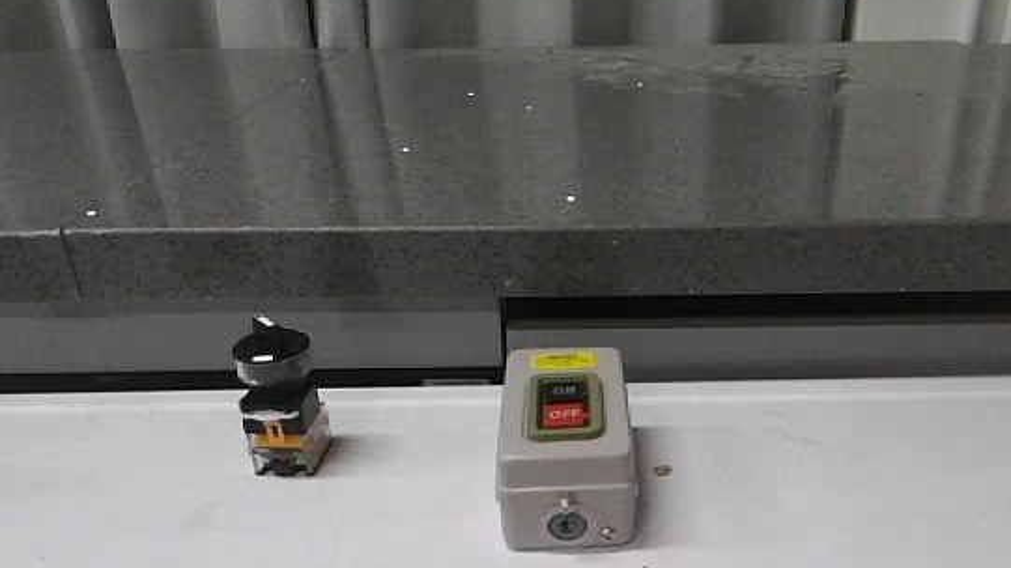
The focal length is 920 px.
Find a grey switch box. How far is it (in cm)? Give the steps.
Pixel: (569, 449)
Opposite edges: (498, 449), (634, 449)
Span in pixels = 634 - 498 = 136 px
Physical span ≈ 5.6 cm
Distance = focal length × physical span / span in pixels = 920 × 5.6 / 136 = 37.9 cm
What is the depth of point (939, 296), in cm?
51.3
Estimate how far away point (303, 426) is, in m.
0.433
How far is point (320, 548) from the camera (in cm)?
40.0
